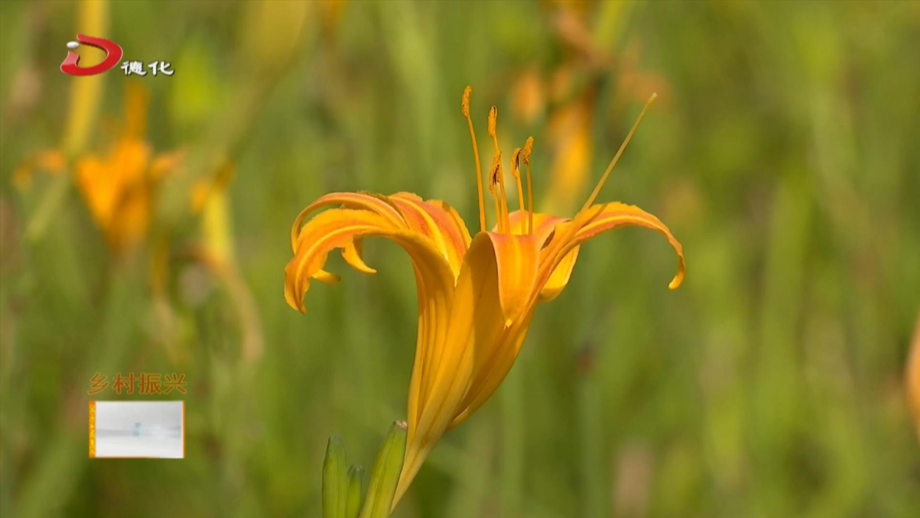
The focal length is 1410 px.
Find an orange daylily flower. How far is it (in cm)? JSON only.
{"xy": [461, 278], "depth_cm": 35.8}
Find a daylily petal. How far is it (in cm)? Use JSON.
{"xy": [345, 234], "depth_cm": 35.2}
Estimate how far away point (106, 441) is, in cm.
48.5
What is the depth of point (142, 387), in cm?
50.6
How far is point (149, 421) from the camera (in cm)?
48.1
